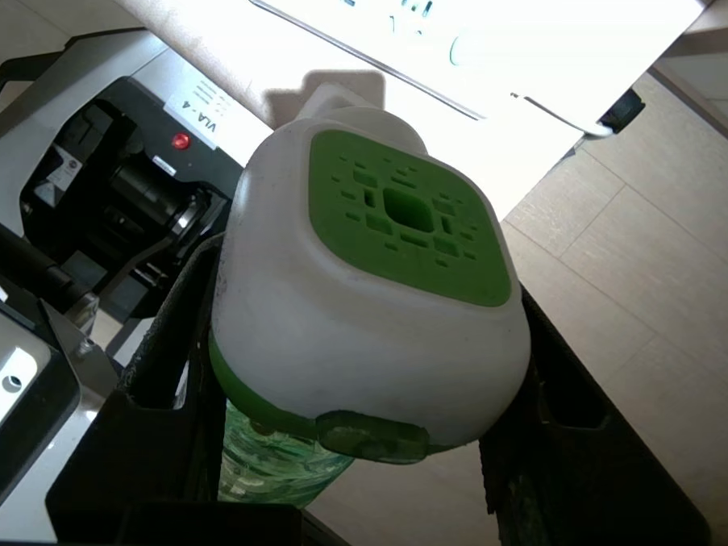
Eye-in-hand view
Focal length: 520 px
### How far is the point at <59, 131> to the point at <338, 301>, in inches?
Approximately 35.4 inches.

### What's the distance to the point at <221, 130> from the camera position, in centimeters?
Approximately 81.6 centimeters.

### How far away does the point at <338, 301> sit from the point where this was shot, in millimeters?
Approximately 71 millimeters.

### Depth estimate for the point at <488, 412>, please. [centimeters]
Approximately 8.3 centimeters.

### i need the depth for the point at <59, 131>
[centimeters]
Approximately 79.0 centimeters.

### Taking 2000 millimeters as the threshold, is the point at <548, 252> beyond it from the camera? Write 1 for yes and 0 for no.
0

